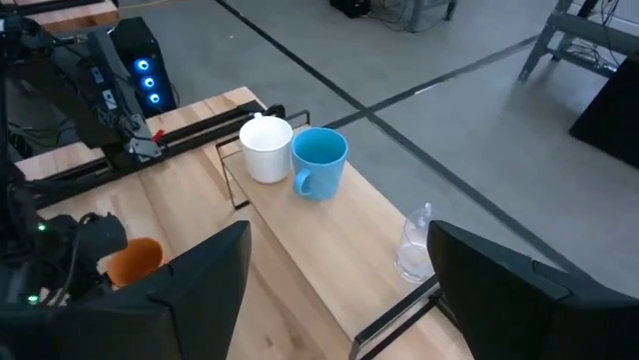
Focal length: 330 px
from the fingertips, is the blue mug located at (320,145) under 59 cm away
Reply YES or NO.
YES.
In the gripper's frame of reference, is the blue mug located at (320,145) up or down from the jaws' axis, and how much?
Down 8.6 cm.
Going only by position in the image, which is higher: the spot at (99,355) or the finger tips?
The finger tips.
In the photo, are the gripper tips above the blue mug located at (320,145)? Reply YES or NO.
NO.
